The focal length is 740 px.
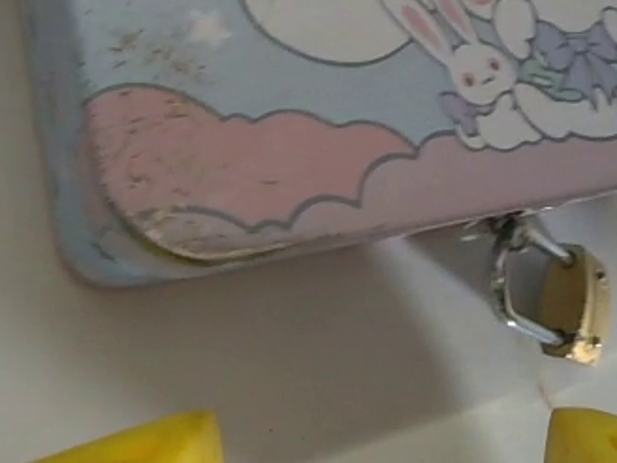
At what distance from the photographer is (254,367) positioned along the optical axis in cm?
17.6

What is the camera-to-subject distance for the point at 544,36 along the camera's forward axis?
0.129 metres

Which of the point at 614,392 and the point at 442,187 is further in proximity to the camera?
the point at 614,392

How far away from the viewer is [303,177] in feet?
0.346

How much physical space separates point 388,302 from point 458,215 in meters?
0.080

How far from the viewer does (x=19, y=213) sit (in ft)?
0.526

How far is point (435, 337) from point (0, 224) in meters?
0.108

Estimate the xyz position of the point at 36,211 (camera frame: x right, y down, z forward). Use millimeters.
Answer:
(-57, -4, 162)

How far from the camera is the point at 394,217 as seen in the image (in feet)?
0.362

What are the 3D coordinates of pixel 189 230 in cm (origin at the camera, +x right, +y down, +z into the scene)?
(-1.5, 0.0, 9.8)

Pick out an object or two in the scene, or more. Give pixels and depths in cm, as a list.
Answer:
- padlock [569,302]: 19.2 cm

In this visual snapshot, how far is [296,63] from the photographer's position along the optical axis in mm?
108

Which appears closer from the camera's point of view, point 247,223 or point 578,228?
point 247,223

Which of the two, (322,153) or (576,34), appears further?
(576,34)

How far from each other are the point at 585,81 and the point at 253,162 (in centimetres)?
6.8

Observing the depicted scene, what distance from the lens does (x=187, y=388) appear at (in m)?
0.169

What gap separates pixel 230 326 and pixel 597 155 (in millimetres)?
91

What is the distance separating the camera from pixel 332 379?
18.3cm
